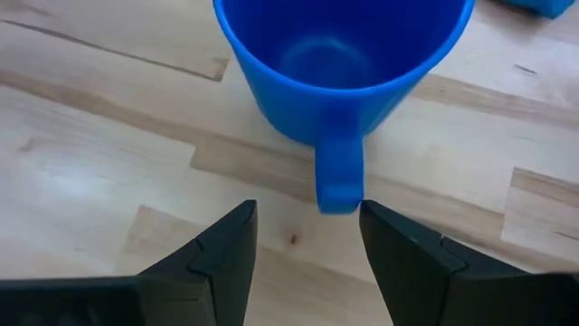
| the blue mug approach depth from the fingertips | 9.9 centimetres. |
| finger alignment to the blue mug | 2.0 centimetres to the right, 5.3 centimetres up. |
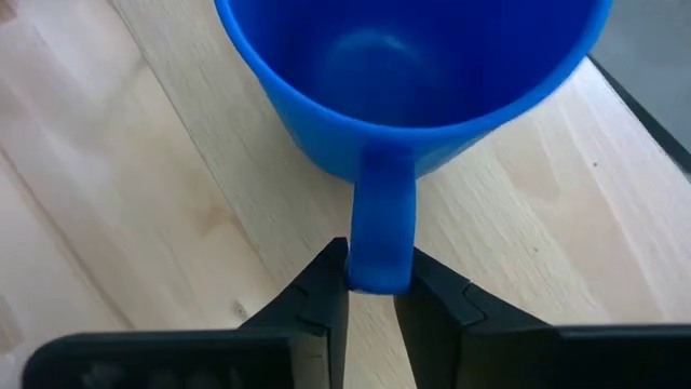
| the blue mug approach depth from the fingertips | 6.5 centimetres. |
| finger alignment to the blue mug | 1.1 centimetres to the right, 4.9 centimetres up. |
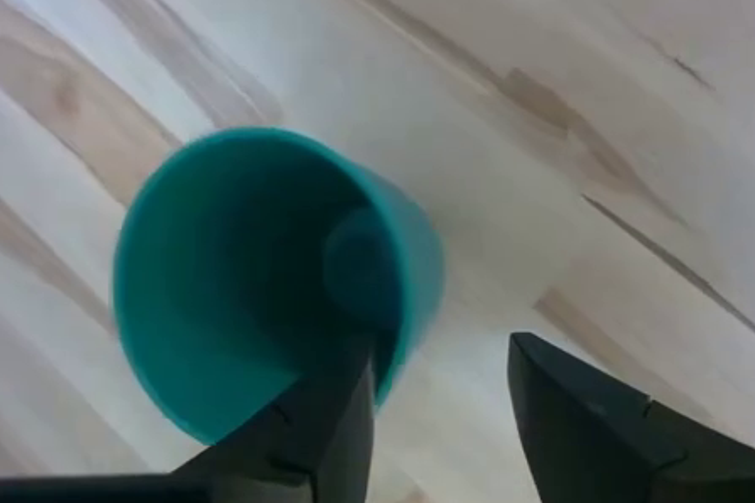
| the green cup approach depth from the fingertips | 9.2 centimetres. |
